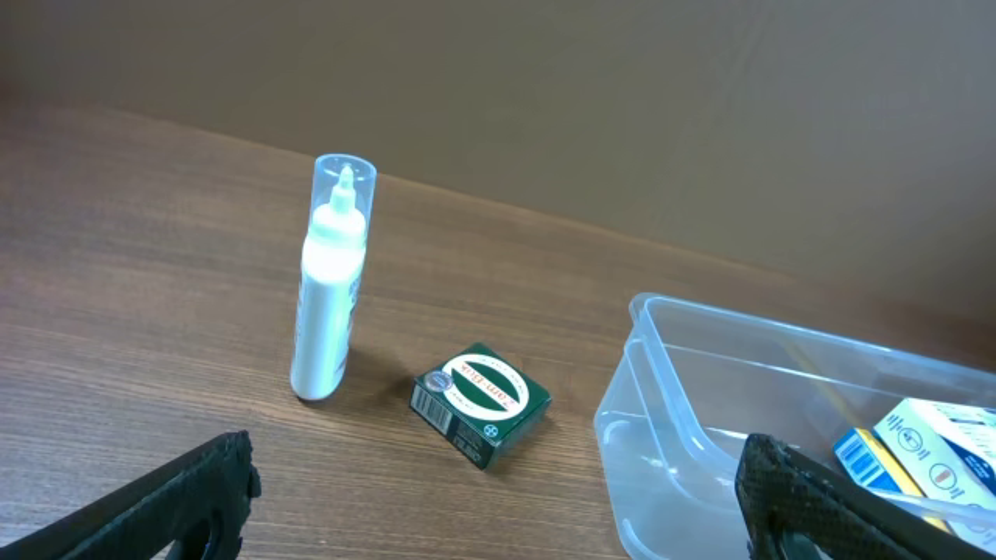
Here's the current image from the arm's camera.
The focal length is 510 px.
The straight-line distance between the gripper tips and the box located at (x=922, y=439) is 0.366 m.
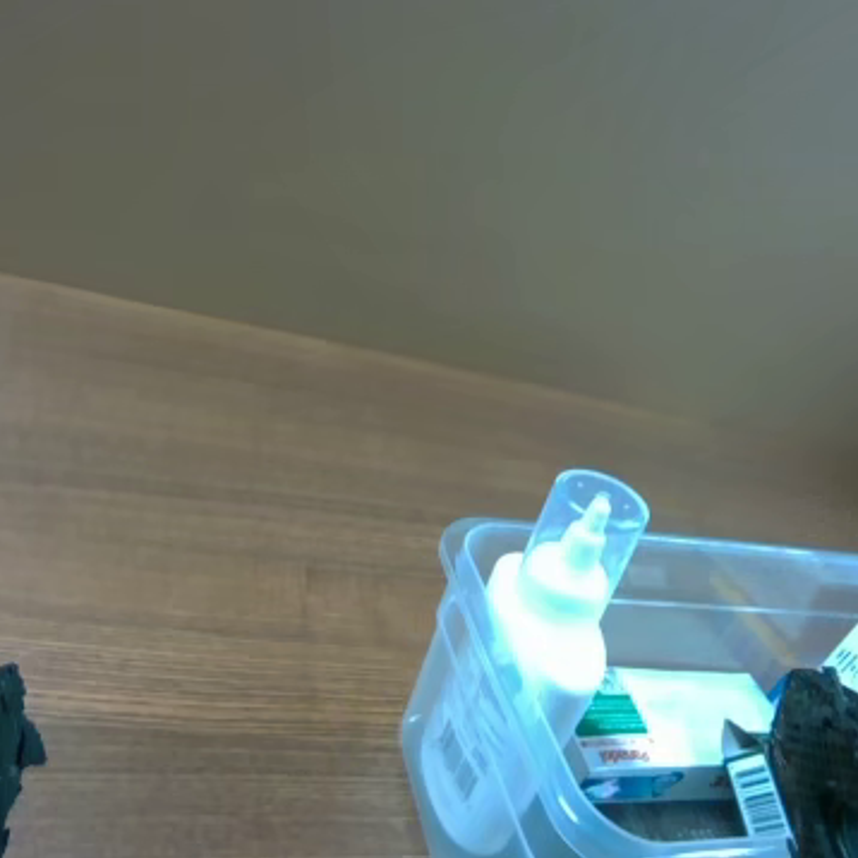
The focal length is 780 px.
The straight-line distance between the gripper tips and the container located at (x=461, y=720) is 0.176 m.
